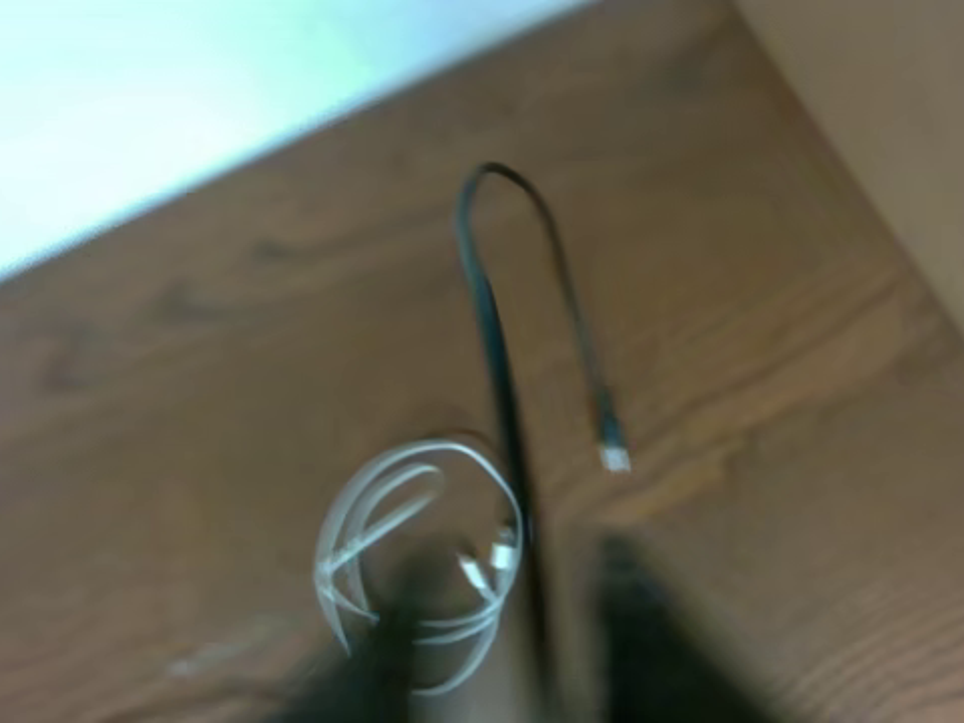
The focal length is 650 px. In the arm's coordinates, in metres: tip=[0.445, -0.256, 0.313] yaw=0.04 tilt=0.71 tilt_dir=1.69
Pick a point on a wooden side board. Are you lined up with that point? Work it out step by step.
Wooden side board: at (131, 414)
Going straight down, the gripper lands at: (540, 560)
Error right in the image: about -0.278 m
Error up in the image: about 0.094 m
Image right, in the arm's axes = (cos(yaw), sin(yaw)) = (cos(0.04), sin(0.04)) = (0.999, 0.040)
Image up, in the arm's axes = (-sin(yaw), cos(yaw)) = (-0.040, 0.999)
Move = error right * image right + error up * image up = -0.278 * (0.999, 0.040) + 0.094 * (-0.040, 0.999) = (-0.281, 0.083) m
Goal = tip + move = (0.445, -0.256) + (-0.281, 0.083) = (0.164, -0.173) m
Length of the move = sqrt((-0.281)^2 + 0.083^2) = 0.293 m
Lined up (within 0.02 m)? 0.293 >= 0.02, so no
